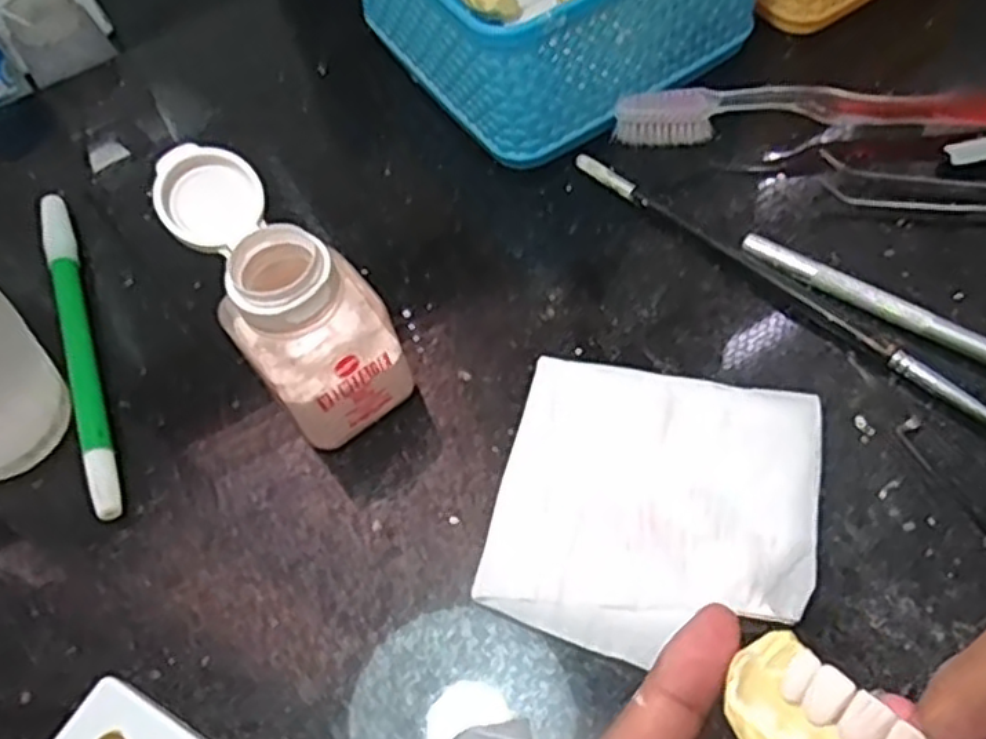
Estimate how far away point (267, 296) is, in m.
0.243
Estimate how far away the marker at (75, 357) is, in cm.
30.2
